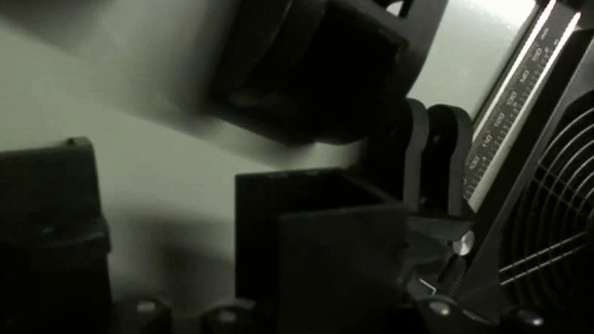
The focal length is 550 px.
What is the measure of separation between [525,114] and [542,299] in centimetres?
8.1

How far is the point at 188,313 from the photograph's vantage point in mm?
187

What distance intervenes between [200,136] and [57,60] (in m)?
0.05

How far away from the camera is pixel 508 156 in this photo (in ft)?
0.77

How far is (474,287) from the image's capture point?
0.751 ft

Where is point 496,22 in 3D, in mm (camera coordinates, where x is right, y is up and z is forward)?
(75, 55, 224)

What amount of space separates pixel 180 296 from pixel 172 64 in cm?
7.8

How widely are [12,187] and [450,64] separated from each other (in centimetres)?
16.1

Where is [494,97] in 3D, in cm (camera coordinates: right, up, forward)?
(7.6, 2.6, 22.6)

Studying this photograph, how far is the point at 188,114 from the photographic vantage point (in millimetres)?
177

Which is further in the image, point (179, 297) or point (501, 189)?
point (501, 189)

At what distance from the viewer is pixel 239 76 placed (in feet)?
0.52

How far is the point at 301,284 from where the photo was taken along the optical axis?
13.6 centimetres

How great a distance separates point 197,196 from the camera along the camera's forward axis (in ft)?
0.60

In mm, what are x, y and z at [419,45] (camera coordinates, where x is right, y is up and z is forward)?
(33, 33, 159)

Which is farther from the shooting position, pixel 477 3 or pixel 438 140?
pixel 477 3

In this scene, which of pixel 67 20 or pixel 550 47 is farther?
pixel 550 47

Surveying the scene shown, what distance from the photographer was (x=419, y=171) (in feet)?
0.62

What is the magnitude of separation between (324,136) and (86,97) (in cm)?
7.4

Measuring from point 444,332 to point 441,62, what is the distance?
0.388 ft

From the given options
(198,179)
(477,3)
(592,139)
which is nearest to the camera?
(198,179)

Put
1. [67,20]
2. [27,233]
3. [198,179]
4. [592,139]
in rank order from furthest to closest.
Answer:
[592,139] > [198,179] > [67,20] > [27,233]

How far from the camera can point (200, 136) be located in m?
0.18
